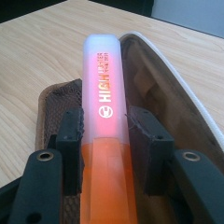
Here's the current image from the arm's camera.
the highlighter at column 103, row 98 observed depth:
10.3 centimeters.
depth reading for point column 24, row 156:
21.7 centimeters.
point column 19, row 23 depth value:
47.3 centimeters.
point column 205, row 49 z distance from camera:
39.5 centimeters.
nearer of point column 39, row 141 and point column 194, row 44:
Point column 39, row 141.
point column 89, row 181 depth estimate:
8.0 centimeters.
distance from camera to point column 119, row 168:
8.3 centimeters.
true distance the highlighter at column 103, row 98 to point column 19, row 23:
48.1 centimeters.
